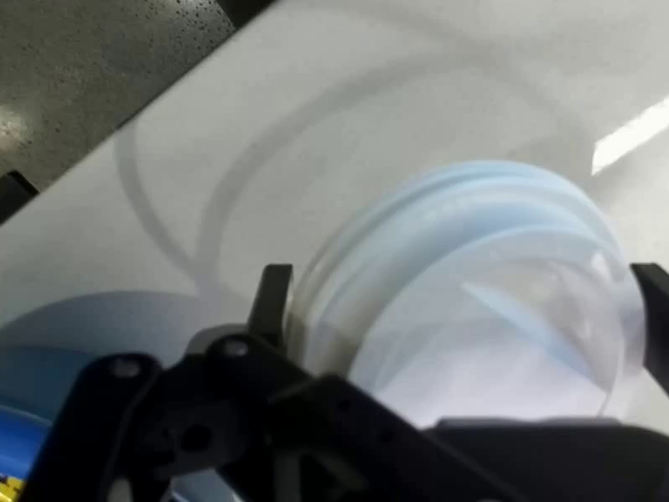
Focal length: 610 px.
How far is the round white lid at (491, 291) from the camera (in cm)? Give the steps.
Actual span ≈ 7.9 cm
Edges: (293, 301), (636, 284)
Span in the image = sqrt((636 - 293)^2 + (301 - 284)^2) = 343 px
Distance = focal length * actual span / span in the image = 610 * 7.9 / 343 = 14.0 cm
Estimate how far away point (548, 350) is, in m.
0.146
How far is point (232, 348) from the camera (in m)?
0.114
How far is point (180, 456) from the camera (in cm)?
11.3
